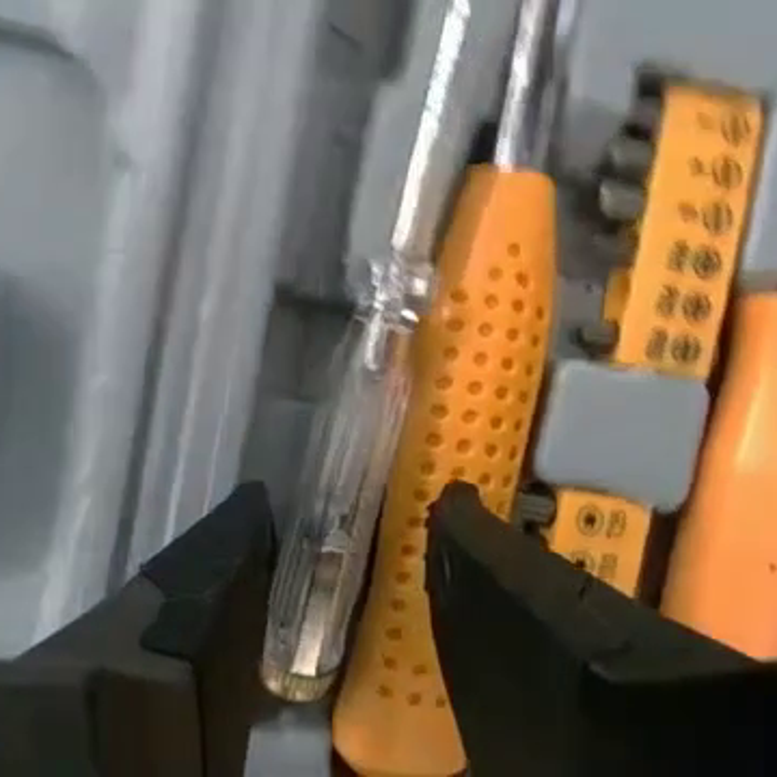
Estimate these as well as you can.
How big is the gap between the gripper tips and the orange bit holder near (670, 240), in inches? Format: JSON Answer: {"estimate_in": 2.6}
